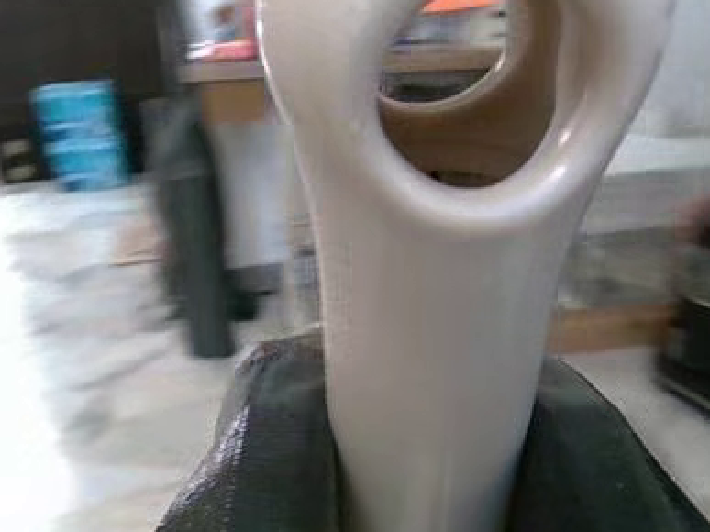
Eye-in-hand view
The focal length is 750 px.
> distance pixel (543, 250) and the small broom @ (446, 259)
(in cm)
Around 0.9 centimeters.
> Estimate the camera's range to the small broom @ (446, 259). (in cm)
Around 5.9 centimeters.
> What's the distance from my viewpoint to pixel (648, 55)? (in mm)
Around 63 millimeters.
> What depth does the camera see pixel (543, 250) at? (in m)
Around 0.062 meters.
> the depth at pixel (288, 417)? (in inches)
Around 2.8 inches.
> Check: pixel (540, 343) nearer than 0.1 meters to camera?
Yes.
